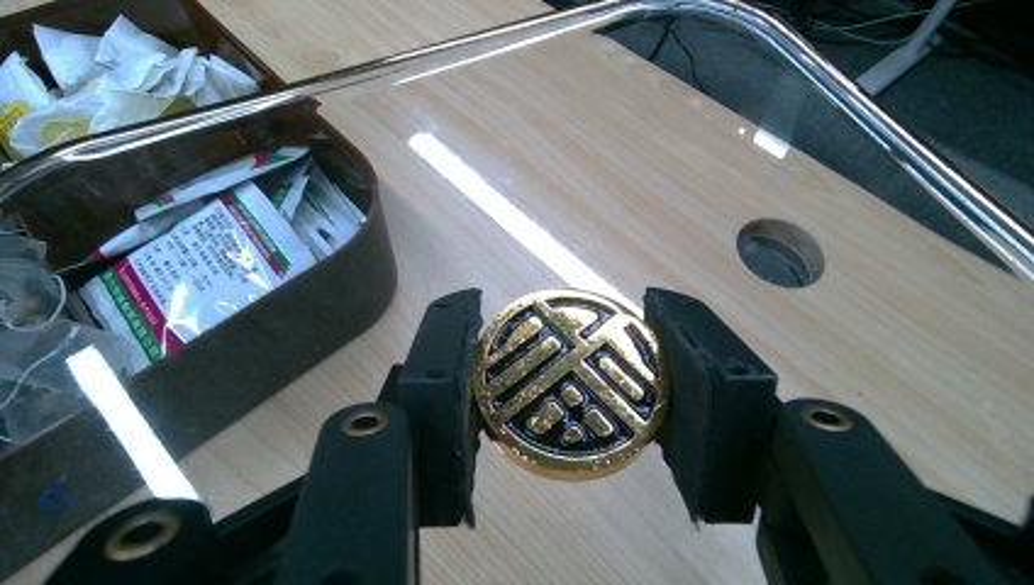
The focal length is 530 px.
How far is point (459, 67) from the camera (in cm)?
38.1
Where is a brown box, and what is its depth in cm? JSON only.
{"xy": [67, 471], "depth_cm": 18.4}
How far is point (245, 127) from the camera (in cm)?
28.7
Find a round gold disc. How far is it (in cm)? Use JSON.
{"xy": [569, 383], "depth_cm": 8.8}
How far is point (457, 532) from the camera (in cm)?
21.5
